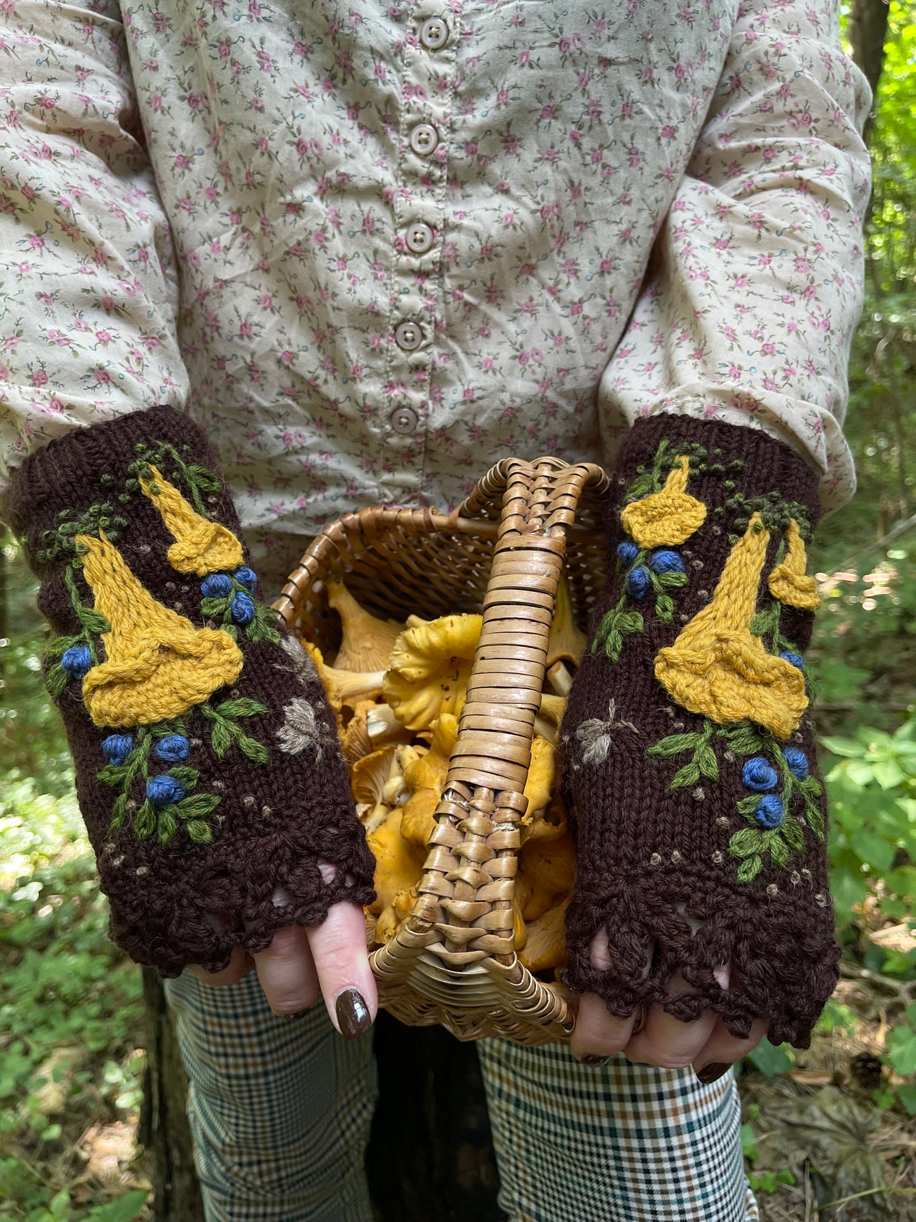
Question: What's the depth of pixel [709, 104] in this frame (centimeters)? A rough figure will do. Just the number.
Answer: 45

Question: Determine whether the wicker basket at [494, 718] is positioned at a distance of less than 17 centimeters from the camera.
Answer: nope

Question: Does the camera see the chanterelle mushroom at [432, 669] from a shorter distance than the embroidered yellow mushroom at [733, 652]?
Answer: nope

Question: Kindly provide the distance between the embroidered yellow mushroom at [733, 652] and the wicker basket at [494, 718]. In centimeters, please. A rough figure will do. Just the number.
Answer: 8

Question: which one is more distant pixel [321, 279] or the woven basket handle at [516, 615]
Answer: pixel [321, 279]

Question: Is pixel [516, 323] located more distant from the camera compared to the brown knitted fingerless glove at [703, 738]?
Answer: yep

